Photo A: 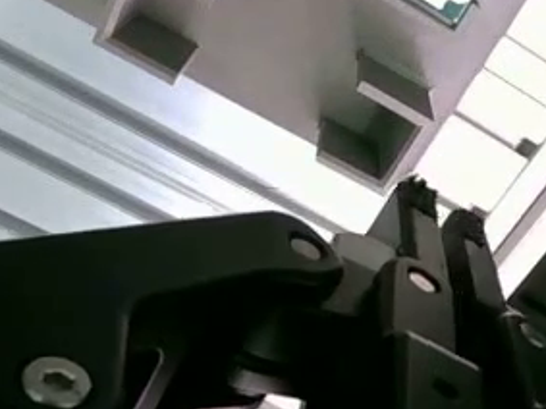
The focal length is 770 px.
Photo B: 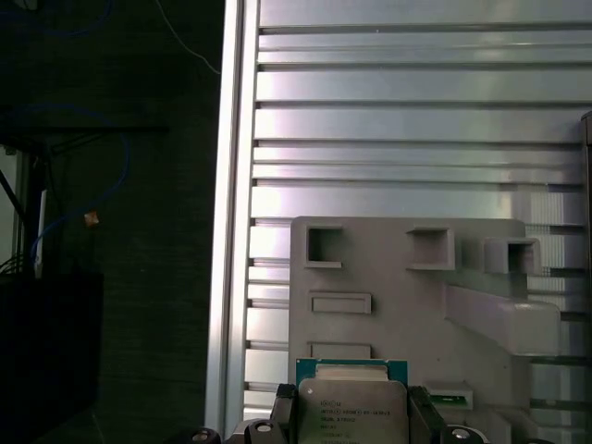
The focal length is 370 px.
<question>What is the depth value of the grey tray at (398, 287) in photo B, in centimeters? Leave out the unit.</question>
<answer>33.9</answer>
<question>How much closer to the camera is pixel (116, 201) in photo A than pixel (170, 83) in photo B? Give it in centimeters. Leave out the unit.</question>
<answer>86.2</answer>
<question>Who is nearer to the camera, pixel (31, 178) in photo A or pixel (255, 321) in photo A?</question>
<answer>pixel (255, 321) in photo A</answer>
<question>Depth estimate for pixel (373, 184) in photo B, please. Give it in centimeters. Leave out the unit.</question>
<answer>35.5</answer>
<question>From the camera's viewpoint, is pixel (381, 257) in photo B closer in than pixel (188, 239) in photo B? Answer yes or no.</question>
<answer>Yes.</answer>
